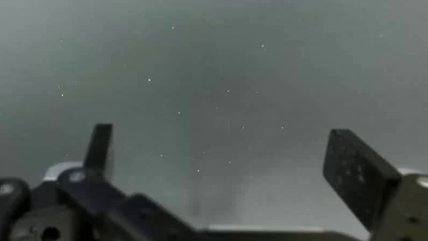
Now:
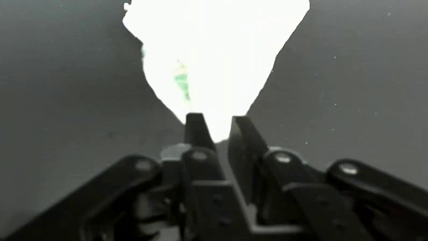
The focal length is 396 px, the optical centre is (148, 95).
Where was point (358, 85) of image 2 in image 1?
[255, 107]
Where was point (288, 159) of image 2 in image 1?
on the gripper
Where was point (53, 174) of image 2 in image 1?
hidden
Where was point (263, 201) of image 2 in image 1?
on the gripper
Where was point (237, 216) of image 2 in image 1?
on the gripper
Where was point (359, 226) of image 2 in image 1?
on the gripper
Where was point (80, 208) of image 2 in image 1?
on the gripper
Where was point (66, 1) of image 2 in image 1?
out of view
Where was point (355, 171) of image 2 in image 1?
on the gripper
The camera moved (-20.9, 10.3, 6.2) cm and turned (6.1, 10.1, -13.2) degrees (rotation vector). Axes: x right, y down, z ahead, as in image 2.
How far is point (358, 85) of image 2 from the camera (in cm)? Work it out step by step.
In image 1: (255, 107)
Lens distortion: small
With the camera's turn undone = (255, 107) rotated by (-6.1, -10.1, 13.2) degrees = (174, 164)
Shift in x = 174 - 358 = -184 px
Pixels from centre = 174 - 148 = 26 px
Depth = (focal length * move right - pixels from centre * move ahead) / shift = (396 * (-20.9) - 26 * 6.2) / (-184) = (-8276.4 - 161.2) / (-184) = -8437.6 / (-184) = 45.9 cm
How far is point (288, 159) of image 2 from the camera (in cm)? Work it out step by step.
In image 1: it moves with the camera, so can't triangulate
Depth by eye: about 12.8 cm
